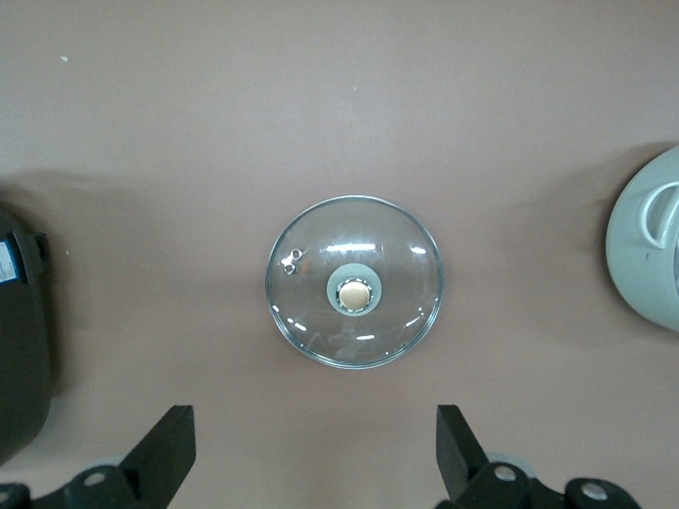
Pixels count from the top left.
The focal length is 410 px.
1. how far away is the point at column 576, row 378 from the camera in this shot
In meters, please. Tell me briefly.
Depth: 0.580 meters.
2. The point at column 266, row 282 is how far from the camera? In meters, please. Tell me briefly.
Roughly 0.556 meters.
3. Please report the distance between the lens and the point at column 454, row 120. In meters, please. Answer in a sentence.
It's roughly 0.523 meters from the lens.
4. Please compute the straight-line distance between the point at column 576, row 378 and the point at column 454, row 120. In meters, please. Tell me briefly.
Best guess: 0.399 meters.
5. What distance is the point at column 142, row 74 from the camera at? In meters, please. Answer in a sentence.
It's 0.514 meters away.
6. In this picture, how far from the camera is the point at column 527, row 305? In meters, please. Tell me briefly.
Approximately 0.563 meters.
